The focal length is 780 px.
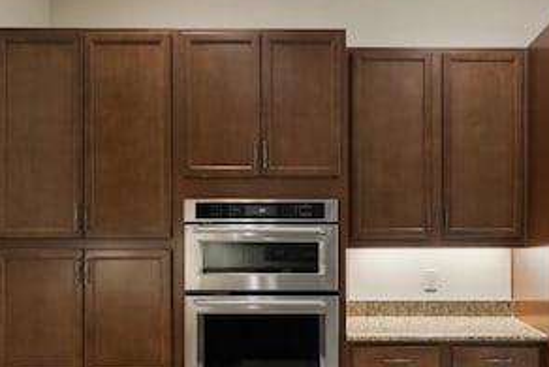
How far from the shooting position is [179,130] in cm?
386

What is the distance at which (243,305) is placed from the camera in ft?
12.3

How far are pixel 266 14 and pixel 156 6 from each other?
63cm

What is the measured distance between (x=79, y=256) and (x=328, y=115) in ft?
4.53

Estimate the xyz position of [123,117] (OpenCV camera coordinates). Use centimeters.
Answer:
(-72, -31, 389)

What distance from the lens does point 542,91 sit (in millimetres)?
3707

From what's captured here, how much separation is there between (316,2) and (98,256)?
1.88 meters

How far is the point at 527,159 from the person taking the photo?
3914 mm

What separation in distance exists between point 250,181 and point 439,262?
126 cm

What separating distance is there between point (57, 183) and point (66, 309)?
61 centimetres

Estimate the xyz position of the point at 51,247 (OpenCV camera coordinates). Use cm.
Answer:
(-107, 31, 388)

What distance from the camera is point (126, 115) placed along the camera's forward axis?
12.8ft

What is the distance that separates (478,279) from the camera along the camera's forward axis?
4.33 metres

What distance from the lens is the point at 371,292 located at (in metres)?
4.38

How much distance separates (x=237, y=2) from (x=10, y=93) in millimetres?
1370

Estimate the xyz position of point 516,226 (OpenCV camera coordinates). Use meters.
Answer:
(1.26, 0.22, 3.94)

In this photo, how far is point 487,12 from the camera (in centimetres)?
441

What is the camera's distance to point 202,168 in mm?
3839
